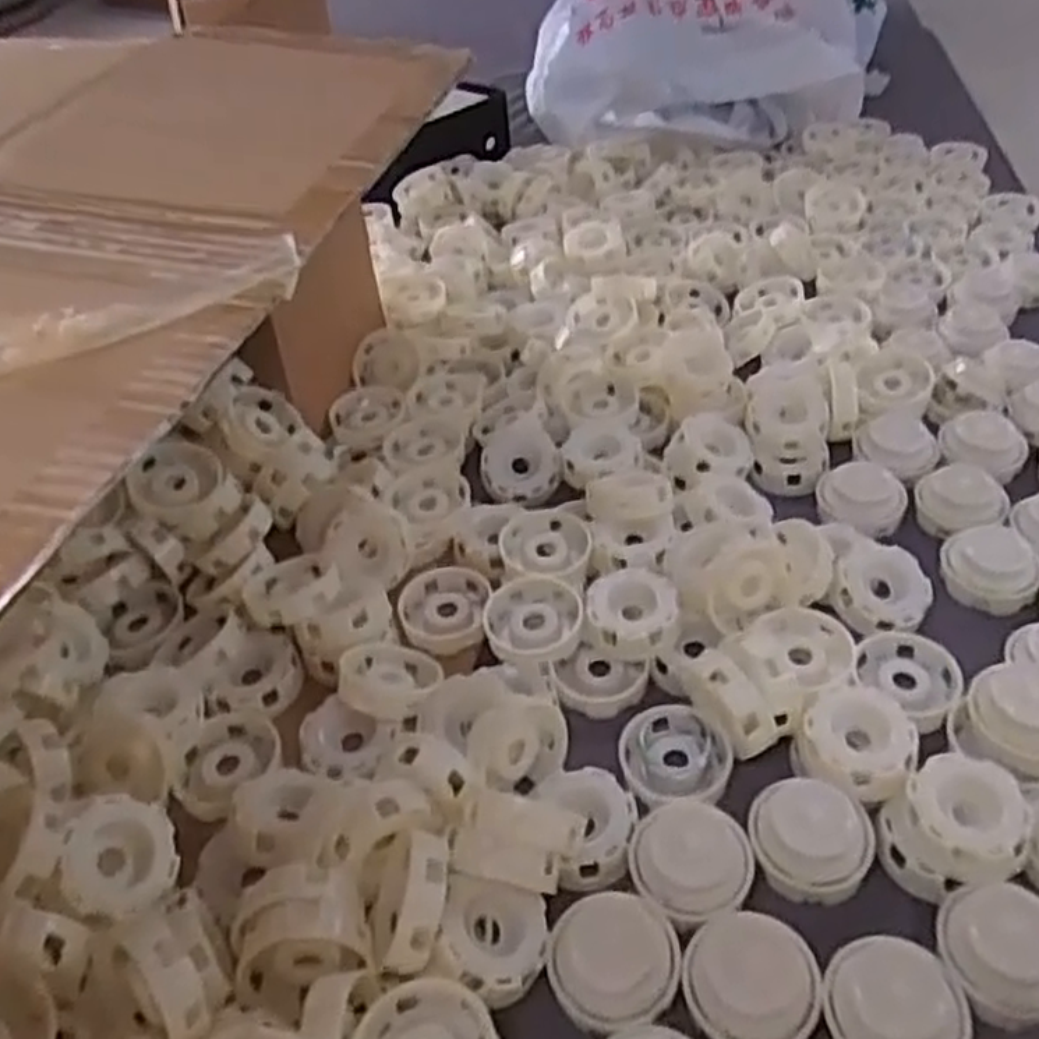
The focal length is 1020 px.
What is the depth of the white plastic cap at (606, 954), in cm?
51.3
